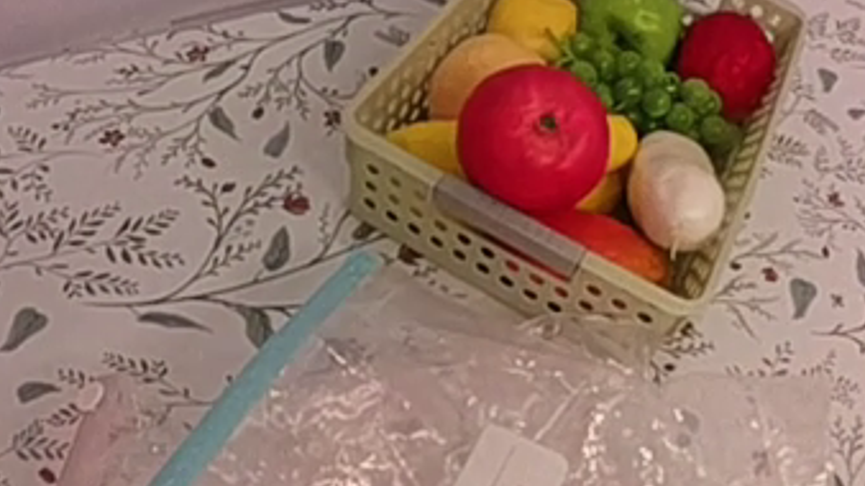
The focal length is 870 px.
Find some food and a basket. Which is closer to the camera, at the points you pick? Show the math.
Food: pixel (533, 131), depth ≈ 39.9 cm
Basket: pixel (495, 246), depth ≈ 44.0 cm
Comparison: 39.9 < 44.0
Closer: food
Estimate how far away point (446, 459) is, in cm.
34.1
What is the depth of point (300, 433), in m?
0.342
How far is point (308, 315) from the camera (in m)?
0.389
